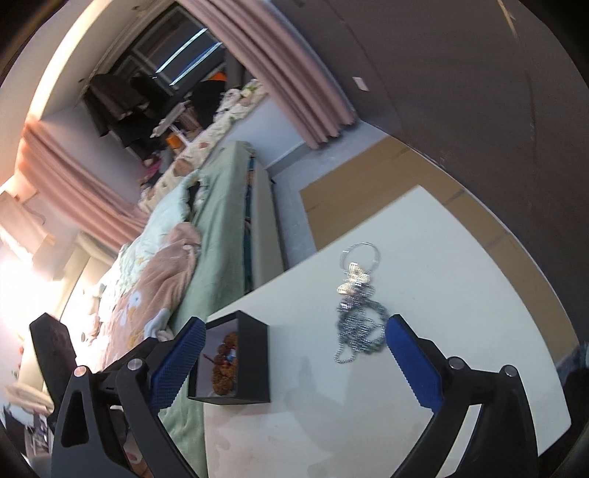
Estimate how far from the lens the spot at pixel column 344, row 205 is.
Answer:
42.4 in.
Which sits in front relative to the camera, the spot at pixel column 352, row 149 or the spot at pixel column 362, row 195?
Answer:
The spot at pixel column 362, row 195.
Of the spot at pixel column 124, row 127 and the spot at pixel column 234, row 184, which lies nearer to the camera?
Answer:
The spot at pixel column 234, row 184.
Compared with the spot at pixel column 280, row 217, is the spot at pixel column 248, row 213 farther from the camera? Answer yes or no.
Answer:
No.
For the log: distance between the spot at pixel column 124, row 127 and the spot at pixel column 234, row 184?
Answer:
65.8 in.
